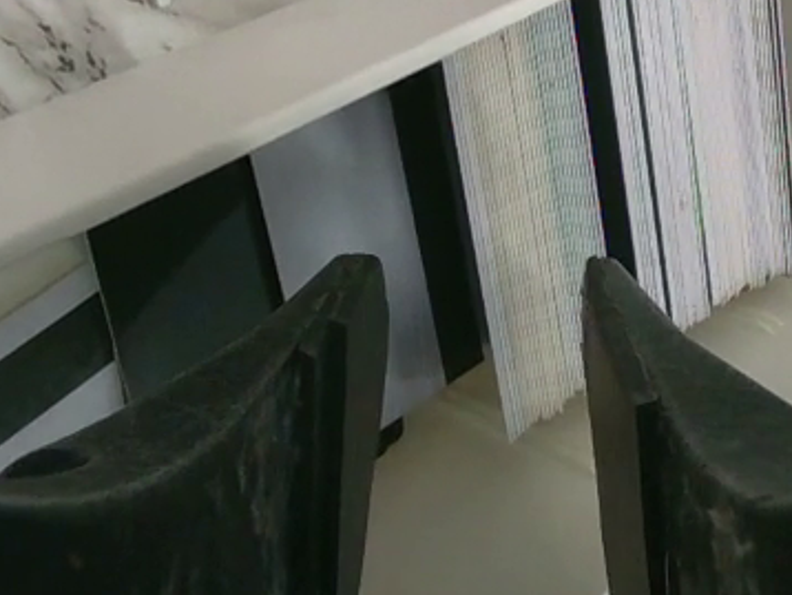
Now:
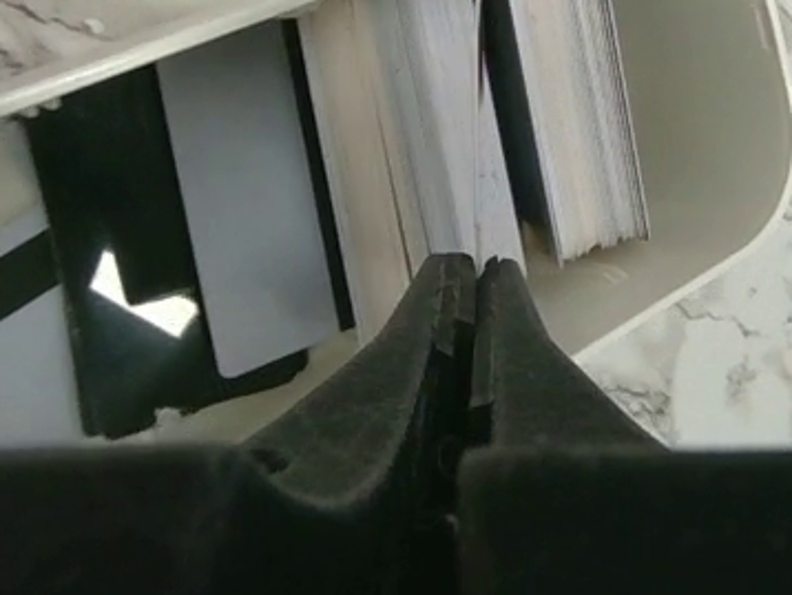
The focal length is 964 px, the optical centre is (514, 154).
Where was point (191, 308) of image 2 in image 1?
hidden
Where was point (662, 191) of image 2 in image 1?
out of view
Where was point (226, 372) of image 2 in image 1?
hidden
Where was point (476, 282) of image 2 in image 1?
on the gripper
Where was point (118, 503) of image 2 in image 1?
on the gripper
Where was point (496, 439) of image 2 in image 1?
on the gripper
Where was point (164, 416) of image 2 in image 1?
hidden
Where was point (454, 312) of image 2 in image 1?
on the gripper
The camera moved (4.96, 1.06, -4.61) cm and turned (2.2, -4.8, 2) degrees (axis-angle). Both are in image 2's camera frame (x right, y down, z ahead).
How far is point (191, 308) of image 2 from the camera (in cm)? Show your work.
Match in image 1: hidden, so can't triangulate
Estimated depth: about 23.7 cm
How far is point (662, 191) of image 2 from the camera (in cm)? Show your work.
Match in image 1: out of view, so can't triangulate
Estimated depth: about 27.0 cm
